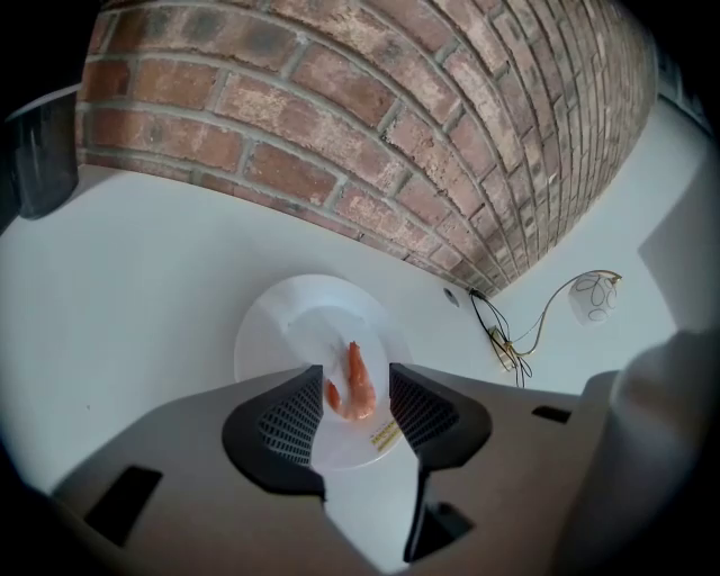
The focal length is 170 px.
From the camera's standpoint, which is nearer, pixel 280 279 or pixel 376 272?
pixel 280 279

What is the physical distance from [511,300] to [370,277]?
2.666 ft

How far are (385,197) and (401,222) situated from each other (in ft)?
0.18

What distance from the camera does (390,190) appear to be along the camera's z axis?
21.6cm

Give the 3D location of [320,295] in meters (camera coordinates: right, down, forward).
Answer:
(-0.034, 0.008, 0.148)

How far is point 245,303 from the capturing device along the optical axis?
115 millimetres

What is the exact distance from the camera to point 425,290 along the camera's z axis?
322mm

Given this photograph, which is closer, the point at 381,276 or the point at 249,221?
the point at 249,221

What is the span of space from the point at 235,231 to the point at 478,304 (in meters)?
0.67

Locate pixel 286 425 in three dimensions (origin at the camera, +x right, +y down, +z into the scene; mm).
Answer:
(-31, 60, 57)

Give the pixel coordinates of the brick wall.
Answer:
(371, 125)

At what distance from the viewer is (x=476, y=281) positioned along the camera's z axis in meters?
0.52

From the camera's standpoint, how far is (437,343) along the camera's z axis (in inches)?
9.42

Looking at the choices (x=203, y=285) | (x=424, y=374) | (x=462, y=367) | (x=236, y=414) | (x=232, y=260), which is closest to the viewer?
(x=236, y=414)

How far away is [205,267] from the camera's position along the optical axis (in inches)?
4.26

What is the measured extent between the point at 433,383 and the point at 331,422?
7.9cm

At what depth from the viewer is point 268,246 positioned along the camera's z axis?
158 mm

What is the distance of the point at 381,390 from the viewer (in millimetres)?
135
